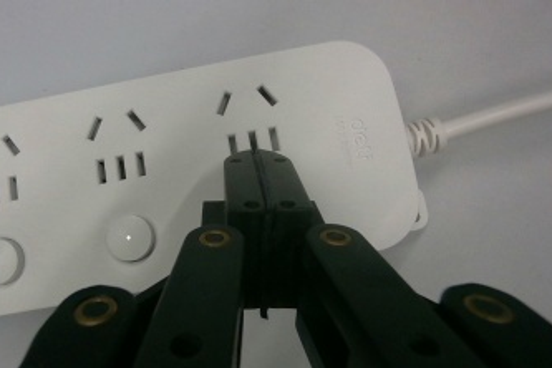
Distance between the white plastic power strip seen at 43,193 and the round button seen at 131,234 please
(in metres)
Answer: 0.032
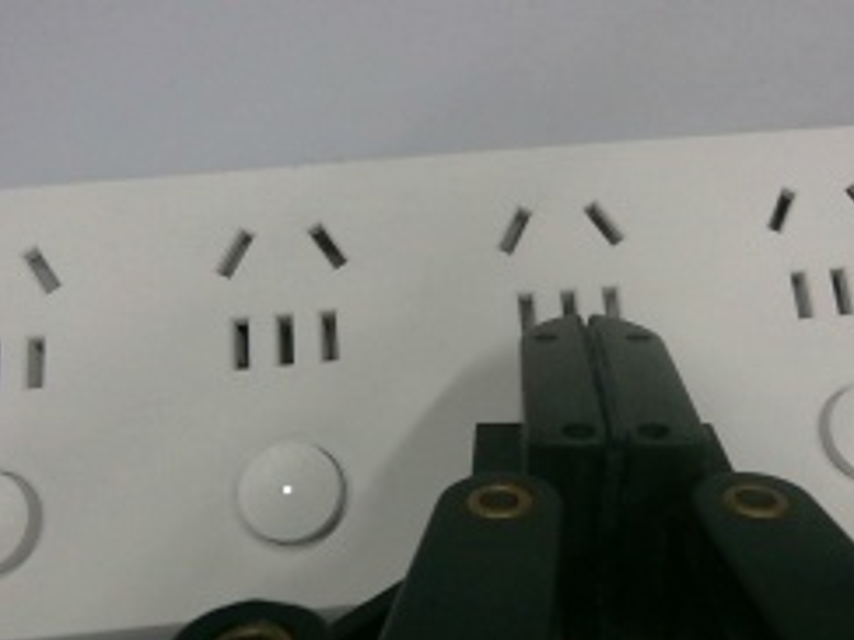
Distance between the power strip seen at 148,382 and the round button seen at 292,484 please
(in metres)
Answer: 0.026
